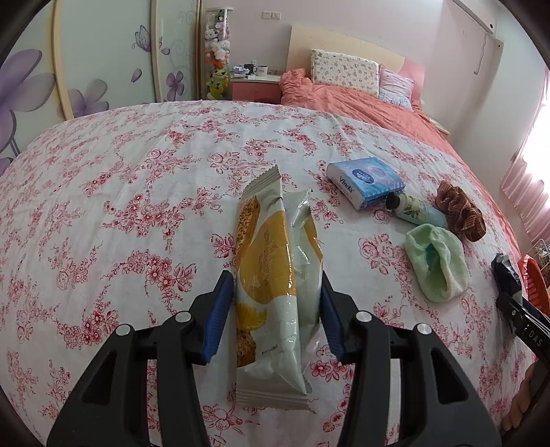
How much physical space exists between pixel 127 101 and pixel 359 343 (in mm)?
1388

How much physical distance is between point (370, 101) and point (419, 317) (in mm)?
1812

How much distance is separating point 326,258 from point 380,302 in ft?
0.167

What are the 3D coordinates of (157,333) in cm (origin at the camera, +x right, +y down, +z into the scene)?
(-4.2, 4.0, 6.2)

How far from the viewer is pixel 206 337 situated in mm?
65

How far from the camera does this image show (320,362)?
0.328 ft

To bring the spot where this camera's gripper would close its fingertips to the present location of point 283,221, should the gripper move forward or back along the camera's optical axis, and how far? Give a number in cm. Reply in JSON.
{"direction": "back", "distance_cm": 1.8}

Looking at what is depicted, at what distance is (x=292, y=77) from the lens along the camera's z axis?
1.415 m

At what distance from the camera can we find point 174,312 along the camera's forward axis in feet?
0.356

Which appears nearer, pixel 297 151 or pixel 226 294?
pixel 226 294

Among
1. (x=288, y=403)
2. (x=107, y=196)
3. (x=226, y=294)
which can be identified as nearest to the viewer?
(x=288, y=403)

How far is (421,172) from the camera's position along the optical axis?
0.254 meters

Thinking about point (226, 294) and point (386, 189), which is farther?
point (386, 189)

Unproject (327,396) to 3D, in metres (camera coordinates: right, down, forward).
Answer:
(0.030, 0.096, 0.086)

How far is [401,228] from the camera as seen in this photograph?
0.572ft

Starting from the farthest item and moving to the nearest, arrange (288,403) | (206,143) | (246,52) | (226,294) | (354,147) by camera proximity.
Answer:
(246,52)
(354,147)
(206,143)
(226,294)
(288,403)

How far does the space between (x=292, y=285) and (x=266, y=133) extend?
0.714ft

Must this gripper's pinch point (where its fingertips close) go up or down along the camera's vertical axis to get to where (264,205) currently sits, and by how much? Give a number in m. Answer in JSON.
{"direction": "up", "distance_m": 0.046}

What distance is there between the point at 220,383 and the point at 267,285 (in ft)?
0.206

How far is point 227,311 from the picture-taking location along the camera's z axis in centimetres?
9.8

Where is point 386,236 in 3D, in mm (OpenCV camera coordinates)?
(97, 10, 166)

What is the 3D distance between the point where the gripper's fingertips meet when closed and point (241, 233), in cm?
3.6

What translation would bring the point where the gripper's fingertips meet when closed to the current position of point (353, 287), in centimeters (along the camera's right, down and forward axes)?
(5.4, 0.8, 0.2)

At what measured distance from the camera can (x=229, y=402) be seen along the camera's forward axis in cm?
8.0

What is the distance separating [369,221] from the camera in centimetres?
17.5

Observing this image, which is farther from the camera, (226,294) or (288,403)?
(226,294)

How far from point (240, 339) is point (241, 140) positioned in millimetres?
214
